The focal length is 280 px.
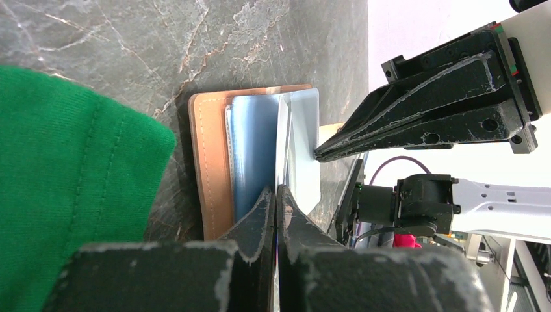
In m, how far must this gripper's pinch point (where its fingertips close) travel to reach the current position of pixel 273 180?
0.008

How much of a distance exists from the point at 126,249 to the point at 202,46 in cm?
10.9

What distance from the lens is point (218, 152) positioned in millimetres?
125

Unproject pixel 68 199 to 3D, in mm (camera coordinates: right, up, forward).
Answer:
(-53, -11, 69)

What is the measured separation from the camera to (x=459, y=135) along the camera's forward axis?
0.173 metres

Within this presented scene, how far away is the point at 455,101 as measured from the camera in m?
0.167

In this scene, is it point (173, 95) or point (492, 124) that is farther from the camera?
point (492, 124)

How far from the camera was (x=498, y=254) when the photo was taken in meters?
0.874

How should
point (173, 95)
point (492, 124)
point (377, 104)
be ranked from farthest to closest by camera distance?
point (377, 104) > point (492, 124) > point (173, 95)

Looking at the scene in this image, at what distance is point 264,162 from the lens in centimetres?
14.9

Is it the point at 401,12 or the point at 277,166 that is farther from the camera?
the point at 401,12

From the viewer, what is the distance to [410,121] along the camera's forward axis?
0.188 m

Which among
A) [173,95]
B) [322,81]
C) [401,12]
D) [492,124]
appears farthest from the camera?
[401,12]

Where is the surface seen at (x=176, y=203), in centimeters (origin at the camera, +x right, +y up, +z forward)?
(-4.2, -1.9, 11.5)

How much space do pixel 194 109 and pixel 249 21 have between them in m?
0.076

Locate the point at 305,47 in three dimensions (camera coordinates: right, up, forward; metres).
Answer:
(0.022, 0.094, 0.241)

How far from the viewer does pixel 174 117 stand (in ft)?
0.366

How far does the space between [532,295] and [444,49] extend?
19.287 feet

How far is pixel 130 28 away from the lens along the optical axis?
91mm

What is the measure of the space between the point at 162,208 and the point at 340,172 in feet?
1.042

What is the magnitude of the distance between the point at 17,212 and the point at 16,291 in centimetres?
1.9

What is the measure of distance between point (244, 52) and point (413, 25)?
1.857 feet

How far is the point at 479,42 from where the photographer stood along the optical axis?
15.7 centimetres

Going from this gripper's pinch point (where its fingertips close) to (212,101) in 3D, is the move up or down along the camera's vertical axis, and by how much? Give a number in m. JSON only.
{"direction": "up", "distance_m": 0.042}

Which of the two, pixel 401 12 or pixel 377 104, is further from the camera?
pixel 401 12

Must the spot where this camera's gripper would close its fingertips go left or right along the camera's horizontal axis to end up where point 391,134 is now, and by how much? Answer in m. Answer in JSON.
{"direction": "right", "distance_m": 0.079}

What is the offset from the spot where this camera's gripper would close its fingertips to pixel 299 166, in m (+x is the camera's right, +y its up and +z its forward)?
(0.016, 0.012, 0.052)
